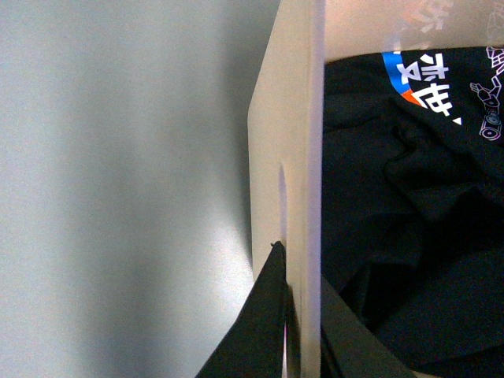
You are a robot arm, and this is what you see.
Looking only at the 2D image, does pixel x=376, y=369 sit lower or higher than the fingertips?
lower
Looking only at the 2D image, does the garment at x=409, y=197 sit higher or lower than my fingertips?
higher
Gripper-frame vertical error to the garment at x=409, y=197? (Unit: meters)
down by 0.057 m
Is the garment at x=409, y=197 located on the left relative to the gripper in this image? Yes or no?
no
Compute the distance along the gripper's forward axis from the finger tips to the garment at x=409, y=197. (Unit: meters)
about 0.129 m
